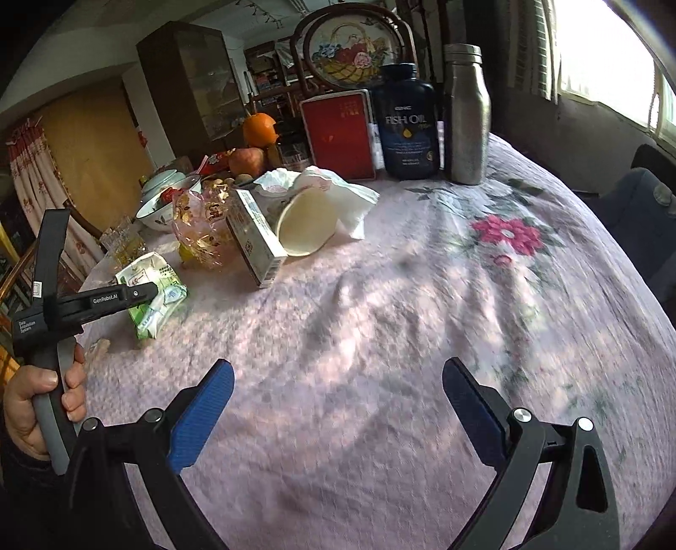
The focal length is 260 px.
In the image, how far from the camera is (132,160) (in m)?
1.559

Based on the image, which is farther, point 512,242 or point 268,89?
point 268,89

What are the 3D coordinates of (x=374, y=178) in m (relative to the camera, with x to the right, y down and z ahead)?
(0.055, -0.169, 0.376)

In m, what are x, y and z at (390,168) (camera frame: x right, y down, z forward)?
(0.077, -0.181, 0.362)

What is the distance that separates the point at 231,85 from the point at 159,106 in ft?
4.065

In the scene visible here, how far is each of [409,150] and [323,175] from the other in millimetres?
170

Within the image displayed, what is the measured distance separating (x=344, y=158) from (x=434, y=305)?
0.914 ft

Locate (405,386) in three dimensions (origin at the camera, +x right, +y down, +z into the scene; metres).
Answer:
(0.043, 0.064, 0.157)

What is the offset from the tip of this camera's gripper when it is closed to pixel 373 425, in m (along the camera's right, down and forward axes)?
(0.020, 0.048, 0.014)

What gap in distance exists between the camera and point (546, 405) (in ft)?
0.379

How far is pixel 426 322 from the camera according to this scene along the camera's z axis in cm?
18.7

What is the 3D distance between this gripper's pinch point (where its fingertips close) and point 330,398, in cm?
5.0

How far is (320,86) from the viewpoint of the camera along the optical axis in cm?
43.0

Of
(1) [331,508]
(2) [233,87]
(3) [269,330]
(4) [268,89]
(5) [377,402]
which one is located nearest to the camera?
(1) [331,508]

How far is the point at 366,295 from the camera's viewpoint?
217 millimetres

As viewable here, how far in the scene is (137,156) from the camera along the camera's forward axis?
5.301 ft

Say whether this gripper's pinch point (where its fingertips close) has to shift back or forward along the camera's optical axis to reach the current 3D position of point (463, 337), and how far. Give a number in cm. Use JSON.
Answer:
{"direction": "forward", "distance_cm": 4.0}

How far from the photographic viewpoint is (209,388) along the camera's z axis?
0.287 ft

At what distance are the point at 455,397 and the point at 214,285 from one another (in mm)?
262

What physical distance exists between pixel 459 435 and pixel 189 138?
102.58 inches

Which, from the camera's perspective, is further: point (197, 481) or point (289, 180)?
point (289, 180)

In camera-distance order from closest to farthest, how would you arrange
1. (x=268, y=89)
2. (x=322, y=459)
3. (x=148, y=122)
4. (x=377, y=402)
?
(x=322, y=459), (x=377, y=402), (x=148, y=122), (x=268, y=89)

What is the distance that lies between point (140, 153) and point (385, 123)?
256.0 cm

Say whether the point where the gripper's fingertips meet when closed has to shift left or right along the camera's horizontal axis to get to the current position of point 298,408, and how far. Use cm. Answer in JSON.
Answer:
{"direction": "left", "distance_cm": 2.8}

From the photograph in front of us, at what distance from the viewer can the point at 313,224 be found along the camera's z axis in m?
0.264

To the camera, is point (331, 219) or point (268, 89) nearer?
point (331, 219)

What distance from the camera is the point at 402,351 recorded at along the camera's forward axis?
0.176m
